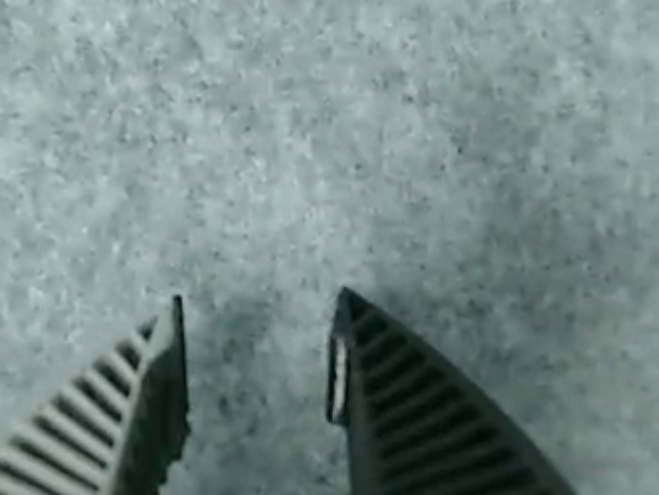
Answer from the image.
need distance point [289, 254] to point [616, 488]
(Unit: mm) Return JSON.
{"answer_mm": 72}
Estimate how far from the lens point [418, 30] is. (Unit: mm) Return JSON.
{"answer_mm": 146}
What distance is point [317, 349] from the camera at (mm)? Return JSON.
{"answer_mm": 145}
Give the depth of point [616, 488] relative to the camera. (Unit: mm) Return JSON.
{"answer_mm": 163}
Estimate how far from the lens point [570, 193] is. (Unit: mm) Return JSON.
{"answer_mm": 154}
Point [289, 254] is how far from the camera (mm)? Return JSON.
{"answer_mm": 143}
Tell me how far into the scene point [398, 177] sits, measured from the camera. (Unit: mm) Return JSON.
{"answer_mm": 146}
How far back from the lens is point [88, 12] (mm)? Return JSON.
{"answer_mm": 132}
